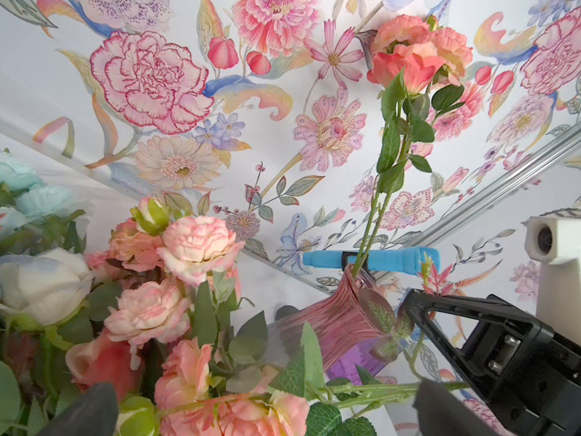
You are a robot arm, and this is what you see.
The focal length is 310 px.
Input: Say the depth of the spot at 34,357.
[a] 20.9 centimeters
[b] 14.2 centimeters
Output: [a] 20.9 centimeters
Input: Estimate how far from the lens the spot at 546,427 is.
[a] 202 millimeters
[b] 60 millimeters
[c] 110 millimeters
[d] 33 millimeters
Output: [a] 202 millimeters
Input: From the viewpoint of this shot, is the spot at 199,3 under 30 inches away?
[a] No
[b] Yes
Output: [b] Yes
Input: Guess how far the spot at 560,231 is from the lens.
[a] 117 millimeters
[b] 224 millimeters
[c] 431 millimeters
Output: [b] 224 millimeters
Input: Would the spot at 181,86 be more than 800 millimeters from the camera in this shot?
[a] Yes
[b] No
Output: [b] No
